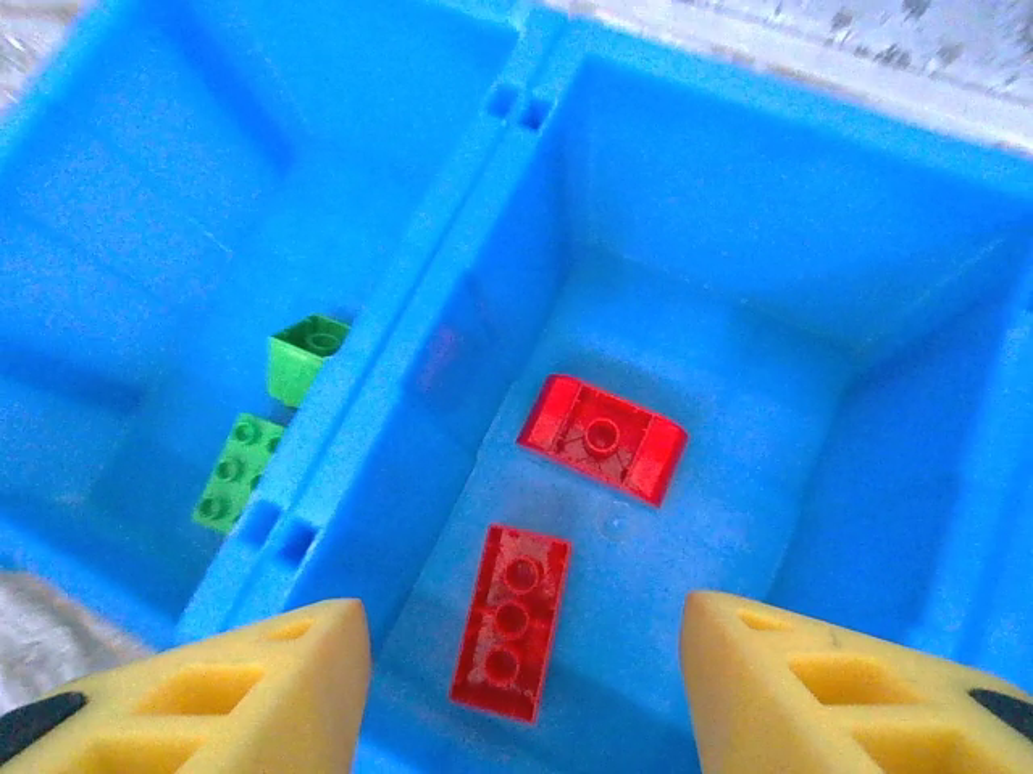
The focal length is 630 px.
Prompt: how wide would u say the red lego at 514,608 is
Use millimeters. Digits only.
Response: 31

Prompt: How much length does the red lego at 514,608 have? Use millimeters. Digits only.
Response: 64

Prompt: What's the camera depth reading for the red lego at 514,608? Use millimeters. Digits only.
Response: 232

